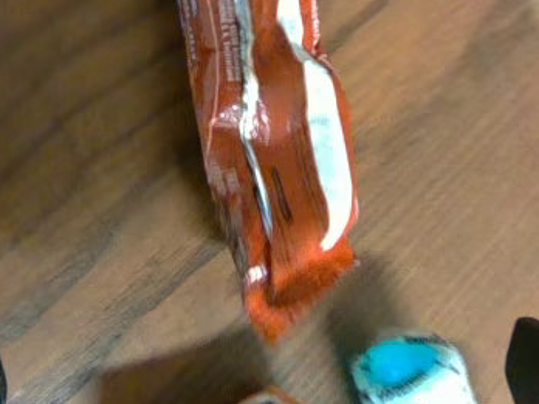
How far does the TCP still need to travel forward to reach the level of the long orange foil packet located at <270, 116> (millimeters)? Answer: 47mm
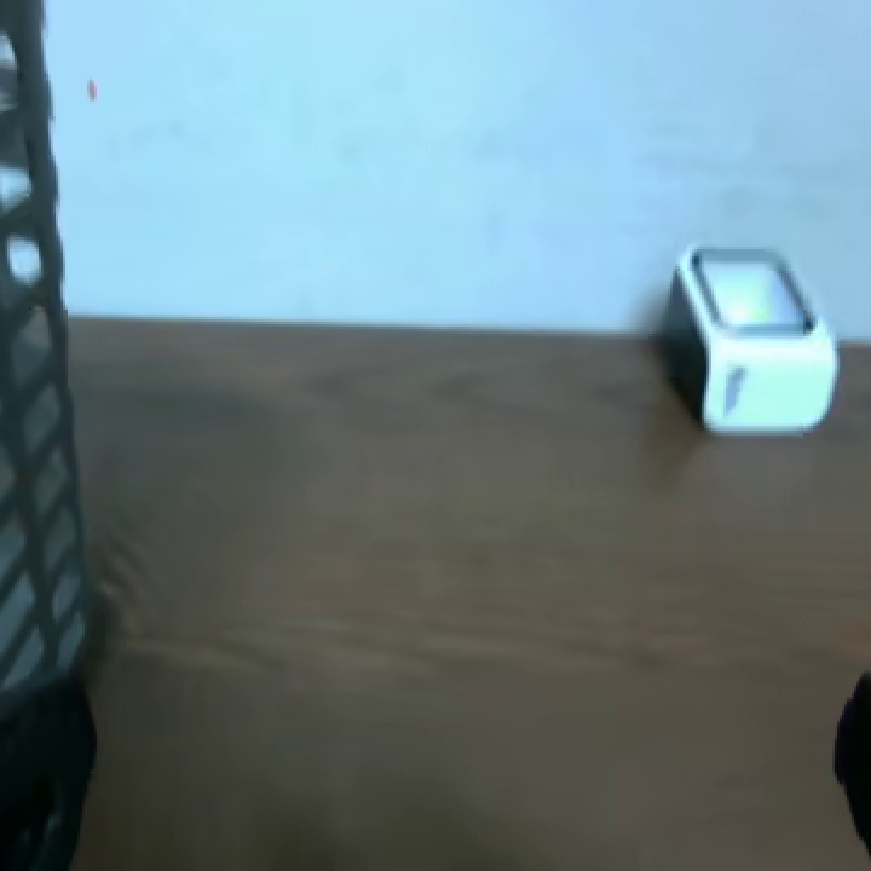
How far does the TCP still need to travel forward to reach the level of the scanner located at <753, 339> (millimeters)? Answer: 394mm
